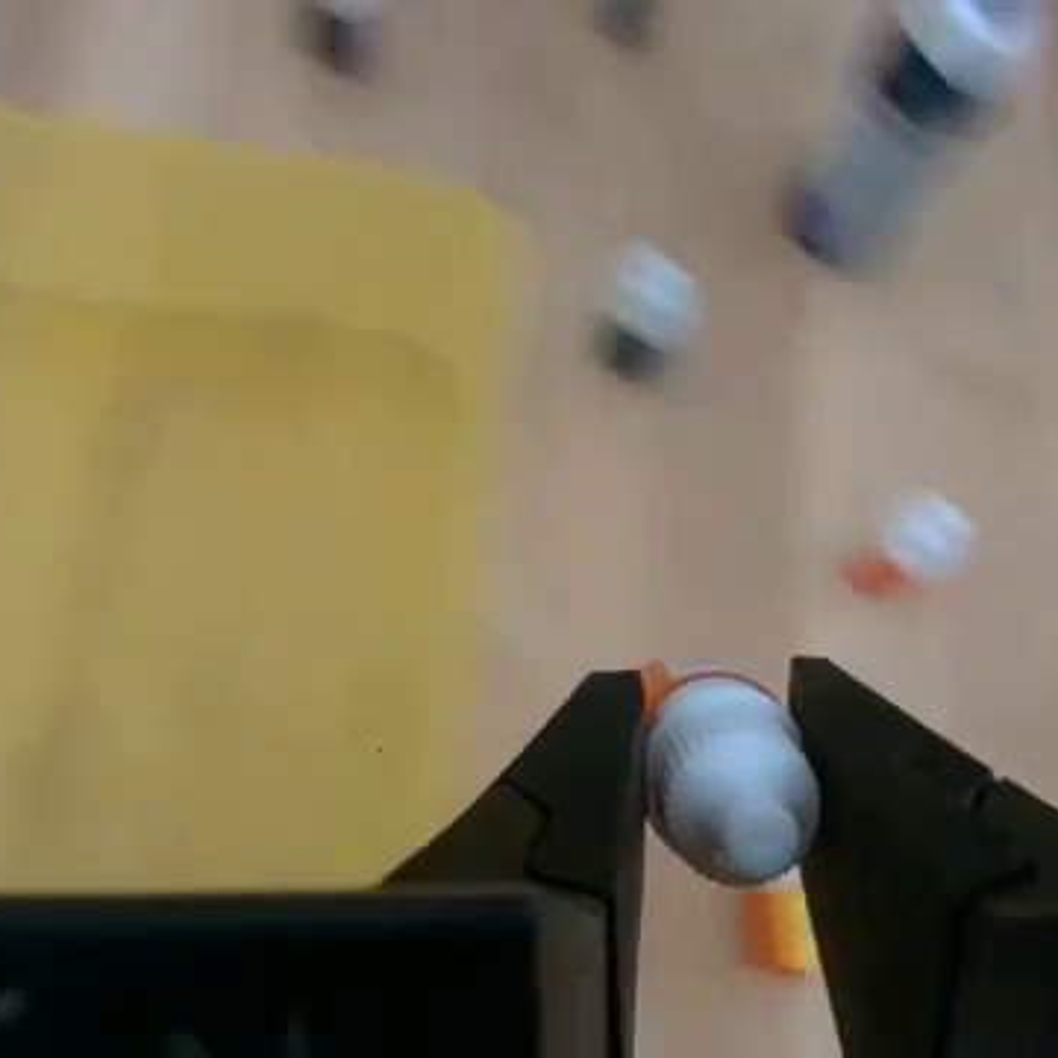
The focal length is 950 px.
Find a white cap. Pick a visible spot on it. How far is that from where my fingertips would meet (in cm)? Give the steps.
Where the fingertips would meet: at (714, 694), depth ≈ 10.9 cm
White cap: at (730, 777), depth ≈ 8.3 cm
Ahead = object depth − fingertip depth = 8.3 − 10.9 = -2.6 cm
Right of the fingertips ≈ -0.1 cm
Down from the fingertips ≈ 0.3 cm
Distance = √(ahead² + right² + down²) = √((-2.6)² + (-0.1)² + 0.3²) = 2.6 cm
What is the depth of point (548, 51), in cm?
31.3
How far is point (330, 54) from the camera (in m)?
0.295
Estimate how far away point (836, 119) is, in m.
0.328
